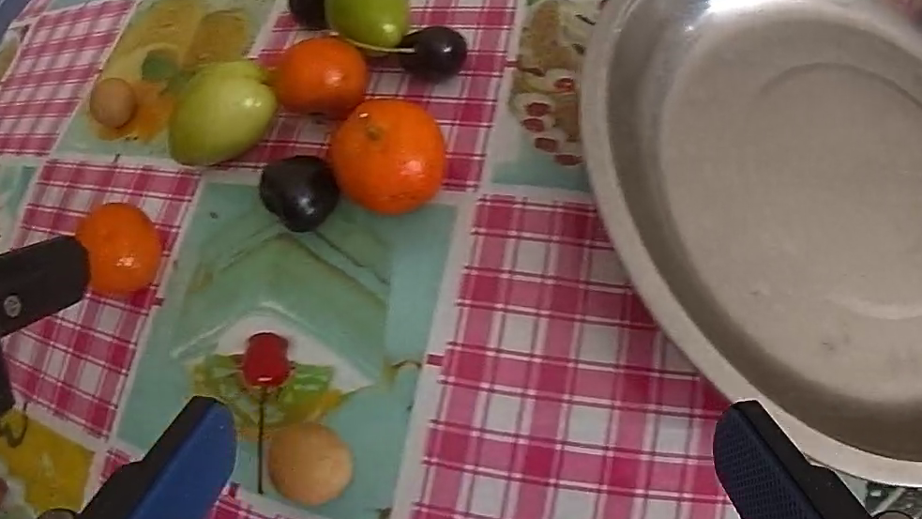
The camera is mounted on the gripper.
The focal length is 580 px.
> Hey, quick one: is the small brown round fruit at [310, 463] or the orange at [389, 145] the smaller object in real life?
The small brown round fruit.
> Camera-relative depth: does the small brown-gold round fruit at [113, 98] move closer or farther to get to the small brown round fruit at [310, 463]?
Closer.
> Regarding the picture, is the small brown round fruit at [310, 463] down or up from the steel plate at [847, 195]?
Down.
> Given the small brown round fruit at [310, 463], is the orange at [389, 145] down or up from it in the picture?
Up.
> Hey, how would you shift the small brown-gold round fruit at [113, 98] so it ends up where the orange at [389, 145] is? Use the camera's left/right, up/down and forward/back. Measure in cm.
Right by 15 cm, down by 4 cm, back by 6 cm.
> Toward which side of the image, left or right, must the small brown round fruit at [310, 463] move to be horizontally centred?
Right.
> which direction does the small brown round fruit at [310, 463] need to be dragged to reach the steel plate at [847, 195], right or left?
Right.
